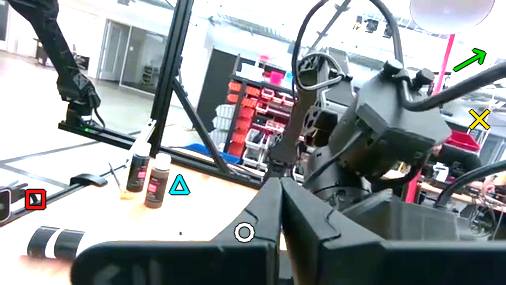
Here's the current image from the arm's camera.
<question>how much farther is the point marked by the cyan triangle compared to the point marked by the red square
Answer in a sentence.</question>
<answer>The point marked by the cyan triangle is farther from the camera than the point marked by the red square by 0.7 feet.</answer>
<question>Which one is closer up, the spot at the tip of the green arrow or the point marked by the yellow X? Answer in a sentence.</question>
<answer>For the spot at the tip of the green arrow versus the point marked by the yellow X, closer to the camera is the spot at the tip of the green arrow.</answer>
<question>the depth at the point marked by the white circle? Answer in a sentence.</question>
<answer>Along the camera's viewing axis, the point marked by the white circle is 0.2 feet out.</answer>
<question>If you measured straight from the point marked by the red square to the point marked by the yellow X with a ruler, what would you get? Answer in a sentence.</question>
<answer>Taking depth into account, the point marked by the red square and the point marked by the yellow X are 18.6 feet apart.</answer>
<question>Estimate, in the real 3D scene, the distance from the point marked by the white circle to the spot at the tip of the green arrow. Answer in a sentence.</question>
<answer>The straight-line distance between the point marked by the white circle and the spot at the tip of the green arrow is 15.7 feet.</answer>
